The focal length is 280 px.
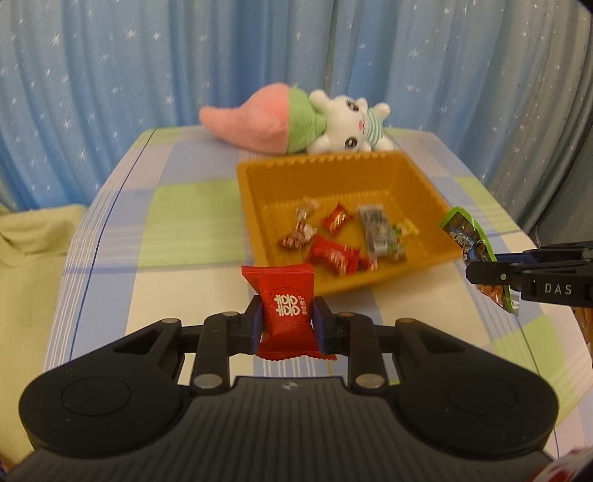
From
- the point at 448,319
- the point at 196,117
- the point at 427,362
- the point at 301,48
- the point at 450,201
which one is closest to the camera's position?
the point at 427,362

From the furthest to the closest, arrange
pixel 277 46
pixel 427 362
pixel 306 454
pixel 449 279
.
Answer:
pixel 277 46 → pixel 449 279 → pixel 427 362 → pixel 306 454

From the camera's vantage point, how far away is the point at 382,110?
0.524m

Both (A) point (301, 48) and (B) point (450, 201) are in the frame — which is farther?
(A) point (301, 48)

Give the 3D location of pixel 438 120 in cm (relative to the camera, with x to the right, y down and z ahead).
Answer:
(50.6, -39.4, 79.2)

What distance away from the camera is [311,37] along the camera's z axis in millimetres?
509

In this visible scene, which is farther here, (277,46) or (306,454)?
(277,46)

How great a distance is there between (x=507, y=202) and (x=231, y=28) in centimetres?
137.3

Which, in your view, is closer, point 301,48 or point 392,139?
point 301,48

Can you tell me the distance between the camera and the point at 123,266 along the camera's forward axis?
0.327 metres

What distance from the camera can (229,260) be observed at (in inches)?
13.73

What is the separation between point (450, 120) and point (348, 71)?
439 millimetres

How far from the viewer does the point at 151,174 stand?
1.548 feet

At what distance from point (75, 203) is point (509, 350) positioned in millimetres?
1219

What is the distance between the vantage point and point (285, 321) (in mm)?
142

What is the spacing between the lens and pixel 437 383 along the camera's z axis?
54 millimetres

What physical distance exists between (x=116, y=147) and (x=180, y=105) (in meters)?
0.249

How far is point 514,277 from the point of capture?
15.5 centimetres

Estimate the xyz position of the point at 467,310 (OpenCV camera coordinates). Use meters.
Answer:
(0.237, 0.100, 0.306)

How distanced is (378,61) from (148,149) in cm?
64.2

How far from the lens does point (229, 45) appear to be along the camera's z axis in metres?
0.559

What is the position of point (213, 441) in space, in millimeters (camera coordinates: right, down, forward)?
(-15, 40, 41)

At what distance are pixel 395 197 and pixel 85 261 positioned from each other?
0.499 metres
